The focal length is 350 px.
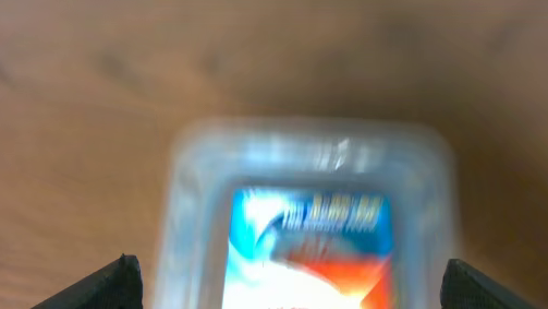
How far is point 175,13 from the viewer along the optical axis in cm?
33.5

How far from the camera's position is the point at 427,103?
0.926 feet

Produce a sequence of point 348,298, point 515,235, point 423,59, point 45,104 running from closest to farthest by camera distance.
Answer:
point 348,298 < point 515,235 < point 423,59 < point 45,104

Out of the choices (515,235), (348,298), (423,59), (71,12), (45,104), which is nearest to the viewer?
(348,298)

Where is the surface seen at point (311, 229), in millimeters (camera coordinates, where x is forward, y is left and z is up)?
(236, -25, -50)

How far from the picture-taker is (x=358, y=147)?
0.278 metres

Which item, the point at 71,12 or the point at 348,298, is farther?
the point at 71,12

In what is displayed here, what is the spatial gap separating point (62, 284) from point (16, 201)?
0.082 metres

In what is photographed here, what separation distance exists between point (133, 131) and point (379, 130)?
0.205 metres

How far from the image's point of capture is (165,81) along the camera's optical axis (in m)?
0.315

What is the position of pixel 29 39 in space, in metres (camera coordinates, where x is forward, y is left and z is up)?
(0.345, 0.231, 0.109)

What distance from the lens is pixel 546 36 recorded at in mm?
287

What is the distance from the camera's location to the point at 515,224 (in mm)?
248

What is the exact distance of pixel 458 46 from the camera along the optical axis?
11.55 inches

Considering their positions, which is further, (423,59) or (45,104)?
(45,104)

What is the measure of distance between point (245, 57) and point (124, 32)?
0.393 ft

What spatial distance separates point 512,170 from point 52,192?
36.5cm

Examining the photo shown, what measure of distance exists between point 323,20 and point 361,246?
0.654 feet

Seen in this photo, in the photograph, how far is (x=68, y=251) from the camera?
281 mm

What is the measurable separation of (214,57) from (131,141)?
0.101 meters

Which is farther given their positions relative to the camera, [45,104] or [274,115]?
[45,104]

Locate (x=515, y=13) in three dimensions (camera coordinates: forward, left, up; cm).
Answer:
(29.6, -21.1, 12.3)

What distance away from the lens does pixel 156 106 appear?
0.308m
